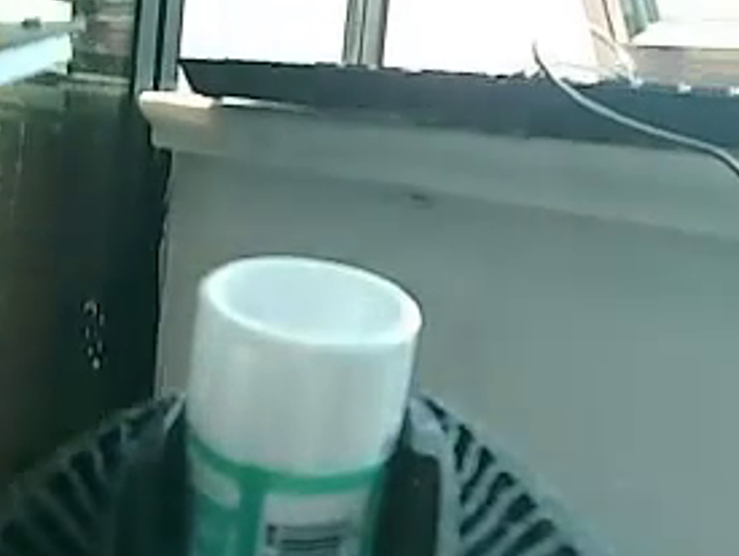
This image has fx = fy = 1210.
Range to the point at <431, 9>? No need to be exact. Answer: Depth: 35 in.
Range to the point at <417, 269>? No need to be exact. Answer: Depth: 23 in.
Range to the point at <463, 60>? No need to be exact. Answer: Depth: 36 in.
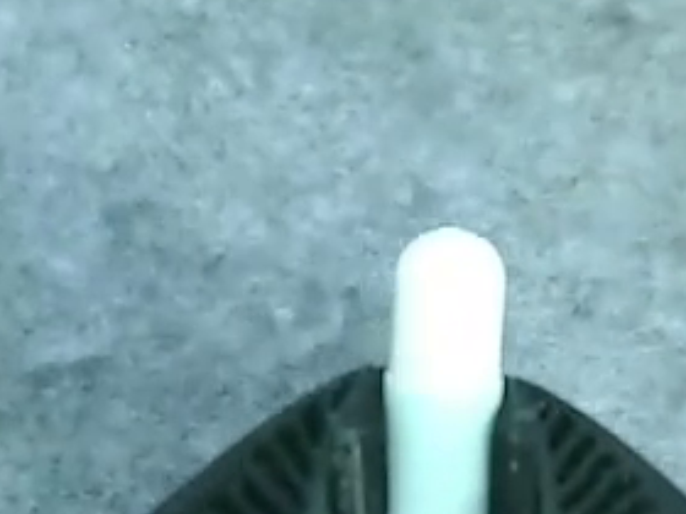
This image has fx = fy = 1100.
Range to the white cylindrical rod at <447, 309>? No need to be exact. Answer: Depth: 5 in.
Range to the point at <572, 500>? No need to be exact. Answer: Depth: 4 in.
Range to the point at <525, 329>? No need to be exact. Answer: Depth: 7 in.
